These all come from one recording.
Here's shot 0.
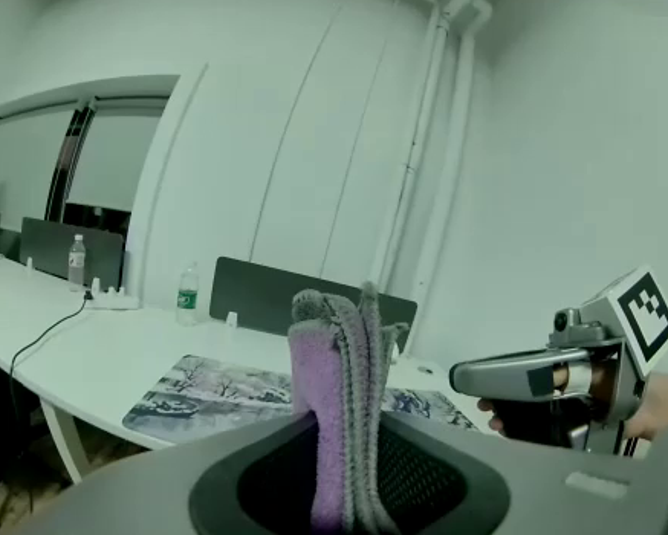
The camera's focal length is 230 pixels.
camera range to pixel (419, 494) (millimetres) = 56
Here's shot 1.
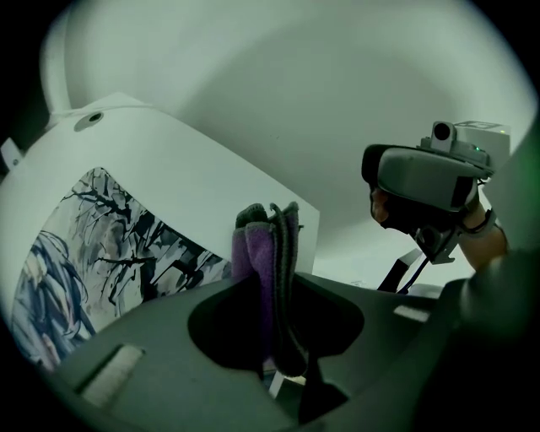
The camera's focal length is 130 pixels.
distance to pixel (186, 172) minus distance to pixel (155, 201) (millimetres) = 32
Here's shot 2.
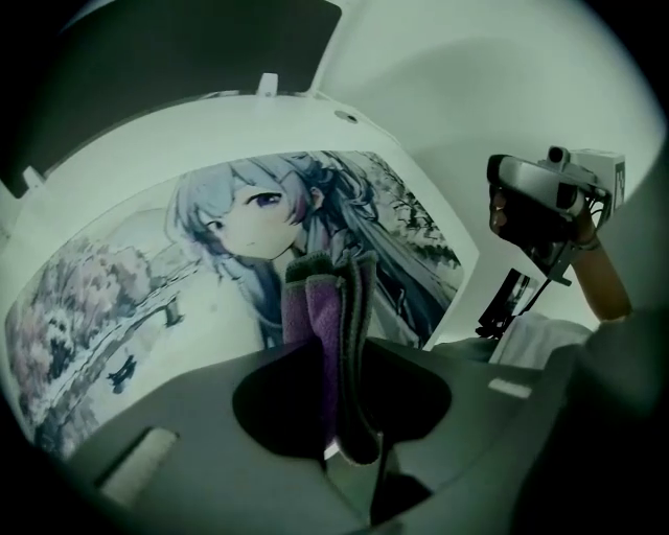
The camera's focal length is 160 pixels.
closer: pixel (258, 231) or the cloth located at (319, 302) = cloth located at (319, 302)
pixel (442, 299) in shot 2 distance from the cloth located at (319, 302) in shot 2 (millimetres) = 188
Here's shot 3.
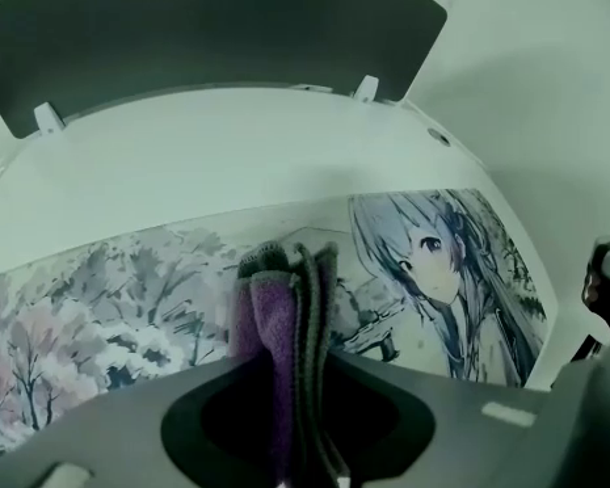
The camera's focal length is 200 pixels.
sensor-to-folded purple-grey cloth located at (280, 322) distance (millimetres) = 88
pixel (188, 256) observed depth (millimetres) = 133
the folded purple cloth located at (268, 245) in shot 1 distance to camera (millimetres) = 90
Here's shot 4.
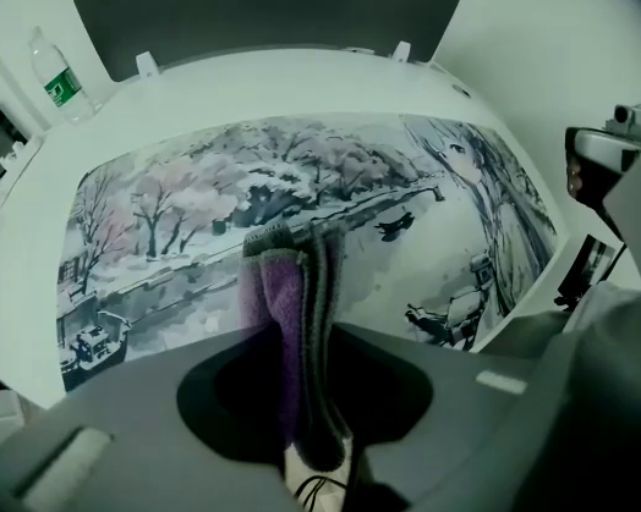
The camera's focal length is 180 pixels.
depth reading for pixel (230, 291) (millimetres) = 125
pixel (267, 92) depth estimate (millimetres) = 194
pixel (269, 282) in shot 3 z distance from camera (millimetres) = 96
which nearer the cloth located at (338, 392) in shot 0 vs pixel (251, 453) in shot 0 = pixel (251, 453) in shot 0
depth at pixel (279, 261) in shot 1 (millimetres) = 84
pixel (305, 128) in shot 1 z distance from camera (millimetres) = 235
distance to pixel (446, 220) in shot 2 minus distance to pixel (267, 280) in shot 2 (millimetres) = 175
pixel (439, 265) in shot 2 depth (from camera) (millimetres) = 219
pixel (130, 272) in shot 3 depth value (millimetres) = 115
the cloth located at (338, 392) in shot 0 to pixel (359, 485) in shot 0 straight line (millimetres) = 41
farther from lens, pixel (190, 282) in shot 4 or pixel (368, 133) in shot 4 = pixel (368, 133) in shot 4
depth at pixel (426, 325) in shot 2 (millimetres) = 167
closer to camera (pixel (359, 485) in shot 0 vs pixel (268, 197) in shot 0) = pixel (359, 485) in shot 0
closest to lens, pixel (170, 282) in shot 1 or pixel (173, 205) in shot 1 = pixel (170, 282) in shot 1
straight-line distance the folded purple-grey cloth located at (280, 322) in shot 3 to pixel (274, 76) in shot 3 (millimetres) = 391
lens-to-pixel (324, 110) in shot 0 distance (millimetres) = 954
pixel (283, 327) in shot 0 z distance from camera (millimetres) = 850
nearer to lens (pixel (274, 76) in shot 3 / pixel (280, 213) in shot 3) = pixel (280, 213) in shot 3
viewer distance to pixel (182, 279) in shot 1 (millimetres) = 88
